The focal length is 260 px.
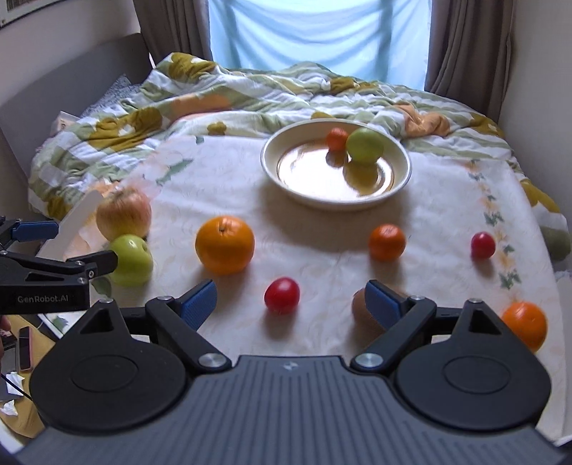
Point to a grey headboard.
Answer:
(64,82)

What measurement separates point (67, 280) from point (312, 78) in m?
1.165

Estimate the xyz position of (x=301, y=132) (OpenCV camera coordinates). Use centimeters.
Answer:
(1.9, -13.3, 39.2)

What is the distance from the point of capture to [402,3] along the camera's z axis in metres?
0.957

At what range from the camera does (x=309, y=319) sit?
217 mm

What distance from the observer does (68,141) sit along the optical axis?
27.47 inches

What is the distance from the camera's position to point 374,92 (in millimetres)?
972

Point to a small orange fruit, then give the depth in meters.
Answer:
[336, 138], 0.360 meters

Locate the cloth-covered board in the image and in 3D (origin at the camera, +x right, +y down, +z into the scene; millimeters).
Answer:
[322,258], at (32, 38, 261)

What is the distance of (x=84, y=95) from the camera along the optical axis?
3.000 ft

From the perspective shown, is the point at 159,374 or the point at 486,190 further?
the point at 486,190

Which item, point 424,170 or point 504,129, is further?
point 504,129

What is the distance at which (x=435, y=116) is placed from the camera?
79.7 cm

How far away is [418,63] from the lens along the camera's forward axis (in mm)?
1185

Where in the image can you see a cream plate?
[272,168]

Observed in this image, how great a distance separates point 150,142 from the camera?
0.849 meters

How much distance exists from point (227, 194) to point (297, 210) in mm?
94

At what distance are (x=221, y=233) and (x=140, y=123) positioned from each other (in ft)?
2.992

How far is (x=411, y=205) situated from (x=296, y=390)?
30.2 centimetres

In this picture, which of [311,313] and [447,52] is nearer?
[311,313]

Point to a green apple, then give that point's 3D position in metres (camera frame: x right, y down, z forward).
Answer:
(365, 146), at (0.098, -0.096, 0.328)

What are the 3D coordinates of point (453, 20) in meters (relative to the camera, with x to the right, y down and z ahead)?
(0.778, -0.944, 0.810)
